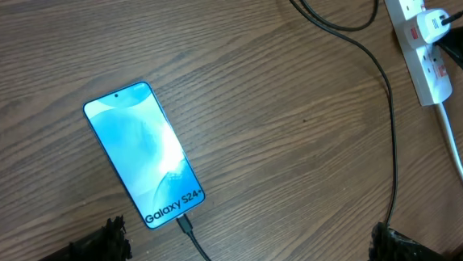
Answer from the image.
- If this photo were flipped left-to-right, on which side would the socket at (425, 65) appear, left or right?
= left
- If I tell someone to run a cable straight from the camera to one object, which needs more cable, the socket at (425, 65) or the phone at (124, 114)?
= the socket
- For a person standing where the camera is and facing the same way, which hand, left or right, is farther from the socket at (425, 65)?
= left
